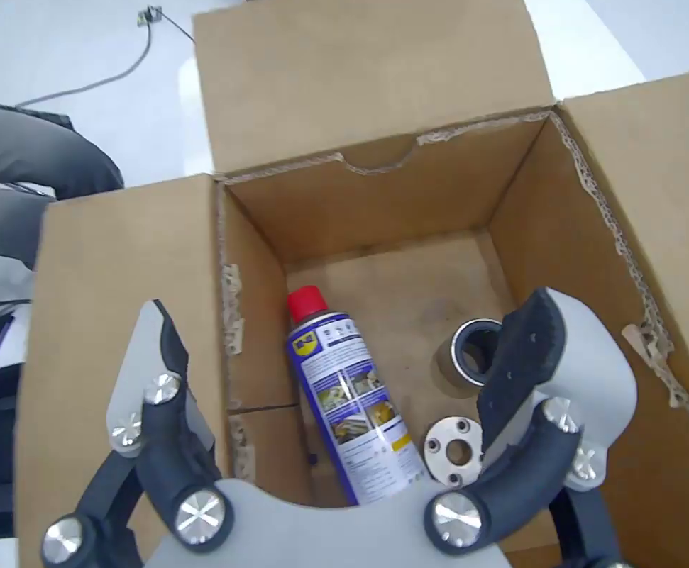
(1) Taking pixel [124, 544] as the reference, how far behind it is pixel [529, 325] in depth? Answer in cm.
Solution: ~2.0 cm
(2) Taking pixel [248, 504] as the reference, how far behind it is the red cap located at [307, 303] in depth? Answer in cm.
Solution: ~24.6 cm
(3) Taking pixel [59, 271] as the reference, how far behind it is pixel [389, 338] in depth? Answer in cm.
Solution: ~12.1 cm
(4) Taking pixel [80, 476] as the reference, how far behind it is pixel [101, 230] in depth? Answer in cm.
Solution: ~5.0 cm
(5) dist pixel [389, 338] to the red cap located at [307, 303]? Answer in cm.
Solution: ~9.0 cm
